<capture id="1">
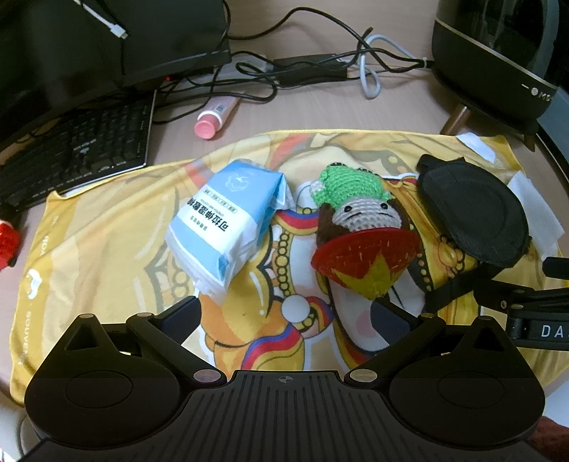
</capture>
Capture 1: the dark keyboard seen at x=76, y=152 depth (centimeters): 28.2
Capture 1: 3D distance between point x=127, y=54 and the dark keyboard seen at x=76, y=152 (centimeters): 15.8
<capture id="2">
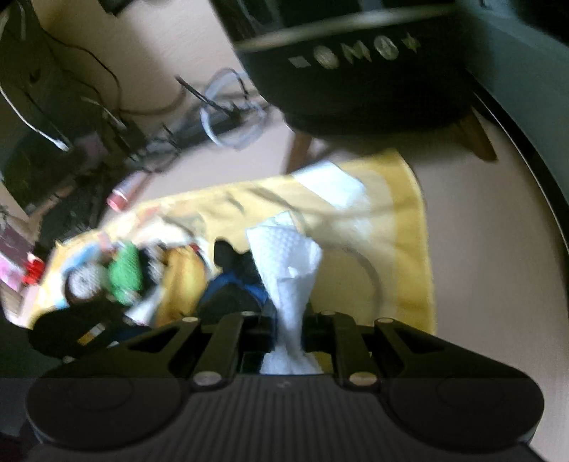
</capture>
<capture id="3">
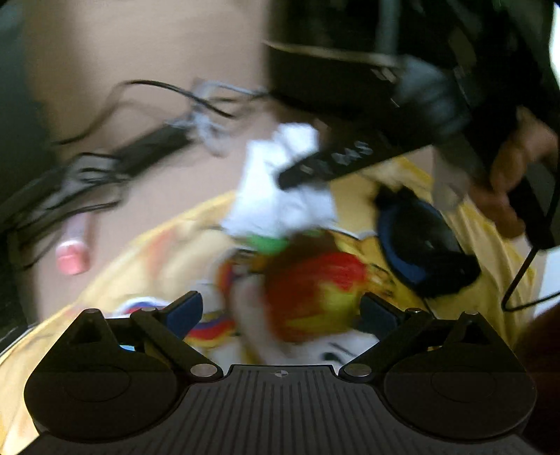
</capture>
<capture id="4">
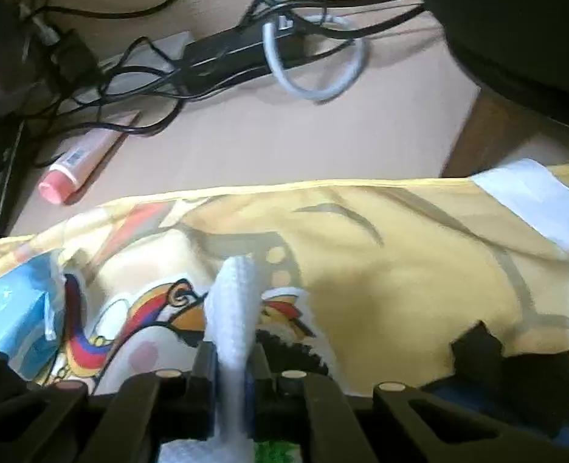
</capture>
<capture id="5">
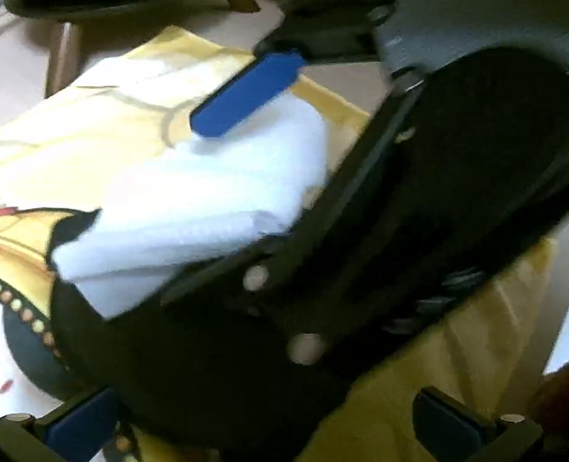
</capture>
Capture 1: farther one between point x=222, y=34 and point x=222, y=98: point x=222, y=98
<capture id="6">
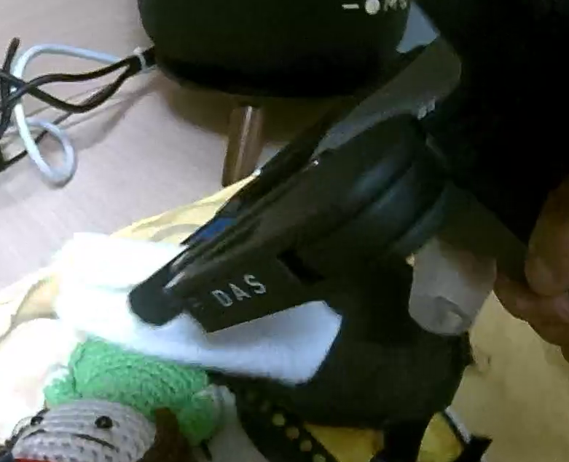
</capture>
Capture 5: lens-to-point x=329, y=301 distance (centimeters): 10.5
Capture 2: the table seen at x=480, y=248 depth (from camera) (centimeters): 15.3
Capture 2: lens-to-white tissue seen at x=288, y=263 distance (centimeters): 12.8
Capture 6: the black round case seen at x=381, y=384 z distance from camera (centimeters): 20.1
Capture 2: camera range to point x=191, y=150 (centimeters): 42.0
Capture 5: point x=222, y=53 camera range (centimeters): 34.0
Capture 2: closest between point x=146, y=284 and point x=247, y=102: point x=146, y=284
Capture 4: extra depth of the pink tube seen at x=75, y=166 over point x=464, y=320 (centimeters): 16.4
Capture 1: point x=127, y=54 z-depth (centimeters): 22.9
